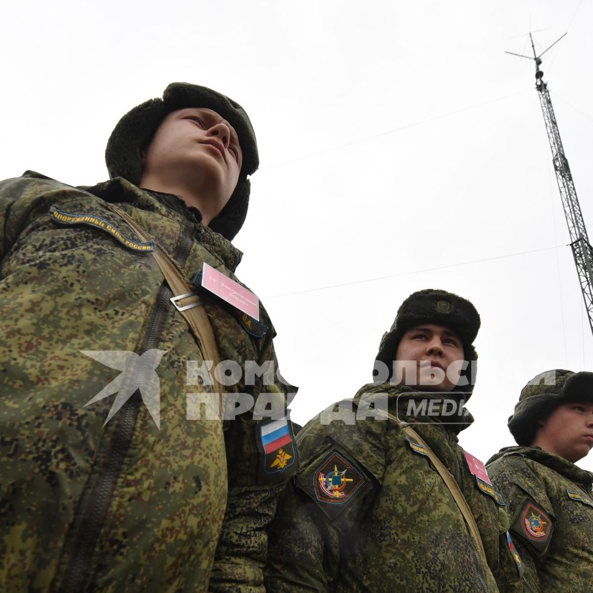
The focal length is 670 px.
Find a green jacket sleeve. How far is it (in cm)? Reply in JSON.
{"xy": [242, 544], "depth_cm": 94.3}
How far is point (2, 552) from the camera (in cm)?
63.7
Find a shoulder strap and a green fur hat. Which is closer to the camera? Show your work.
Shoulder strap: at (182, 297), depth ≈ 91.5 cm
Green fur hat: at (148, 125), depth ≈ 126.6 cm
Comparison: 91.5 < 126.6
Closer: shoulder strap
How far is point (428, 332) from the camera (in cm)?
168.6
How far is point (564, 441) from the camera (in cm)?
223.4
